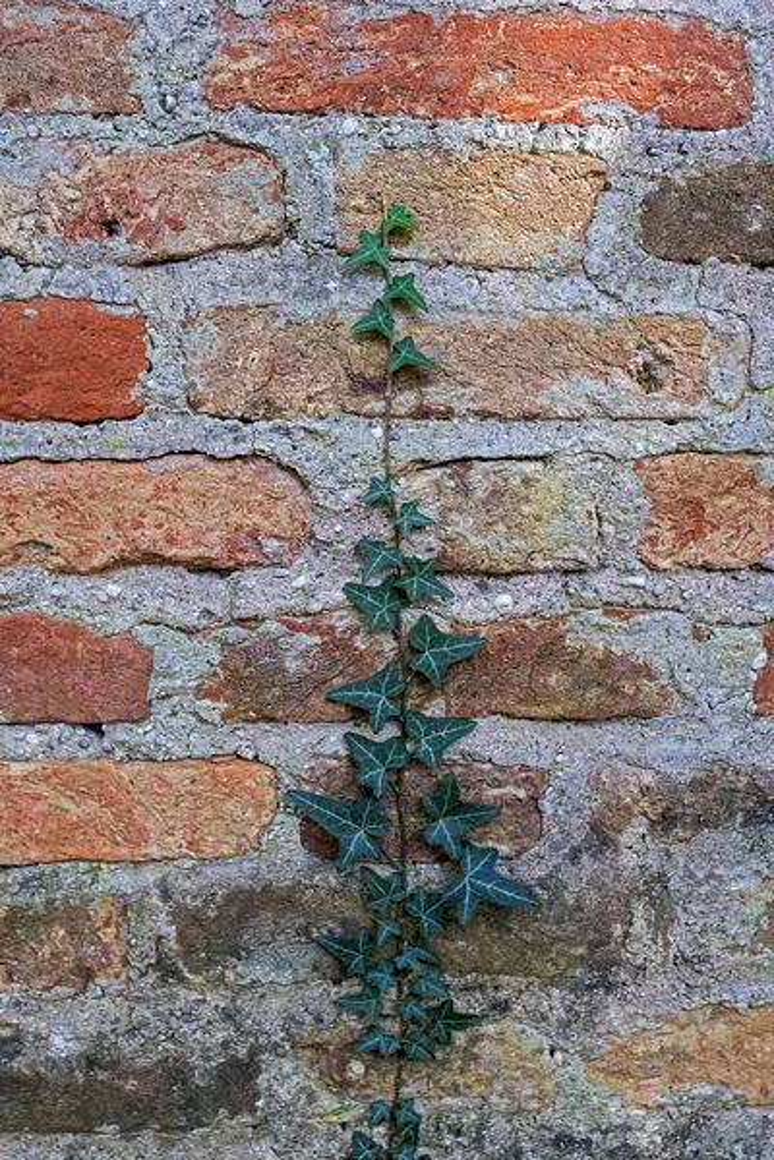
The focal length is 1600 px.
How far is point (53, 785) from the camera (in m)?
0.750
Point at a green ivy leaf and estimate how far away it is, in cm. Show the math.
Location: (484, 884)
Edges: (457, 878), (536, 899)
Span in pixels = sqrt((536 - 457)^2 + (899 - 878)^2) = 82 px
Physical span: about 3.9 cm
Distance from the camera = focal length * physical span / span in pixels = 1600 * 3.9 / 82 = 76.1 cm
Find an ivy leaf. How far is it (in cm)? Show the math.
Location: (345, 822)
Edges: (293, 789), (380, 851)
Span in pixels = sqrt((380 - 293)^2 + (851 - 789)^2) = 107 px
Physical span: about 5.0 cm
Distance from the camera = focal length * physical span / span in pixels = 1600 * 5.0 / 107 = 74.8 cm
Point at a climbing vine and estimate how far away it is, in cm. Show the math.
Location: (384, 770)
Edges: (399, 205), (407, 1157)
Span in pixels = sqrt((407 - 399)^2 + (1157 - 205)^2) = 952 px
Physical span: about 44.8 cm
Distance from the camera = focal length * physical span / span in pixels = 1600 * 44.8 / 952 = 75.3 cm
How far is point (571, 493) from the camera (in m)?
0.751
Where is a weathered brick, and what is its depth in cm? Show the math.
Location: (482, 66)
Edges: (219, 58), (745, 74)
Span in pixels = sqrt((745 - 219)^2 + (74 - 58)^2) = 526 px
Physical span: about 23.9 cm
Distance from the camera = focal length * physical span / span in pixels = 1600 * 23.9 / 526 = 72.7 cm
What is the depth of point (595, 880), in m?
0.769
